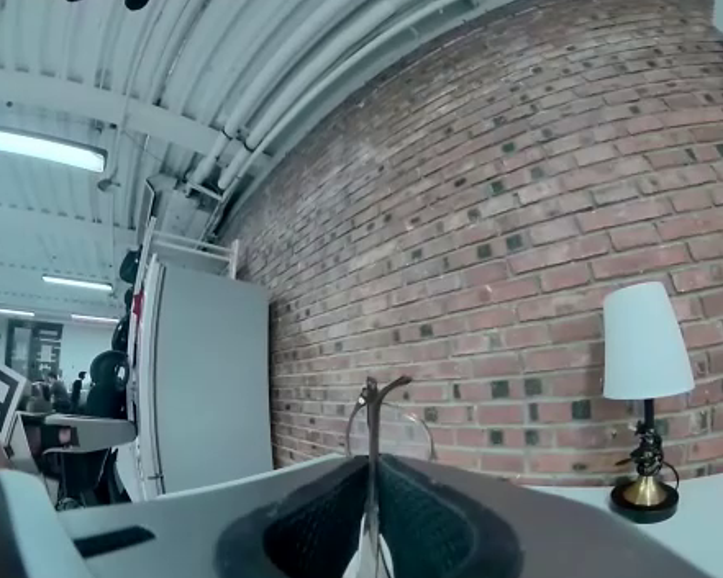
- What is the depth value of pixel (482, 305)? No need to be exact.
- about 23 inches
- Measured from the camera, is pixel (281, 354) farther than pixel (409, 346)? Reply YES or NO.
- YES
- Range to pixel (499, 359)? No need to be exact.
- about 20 inches
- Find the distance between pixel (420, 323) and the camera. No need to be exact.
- about 27 inches
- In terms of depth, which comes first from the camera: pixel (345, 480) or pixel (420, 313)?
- pixel (345, 480)
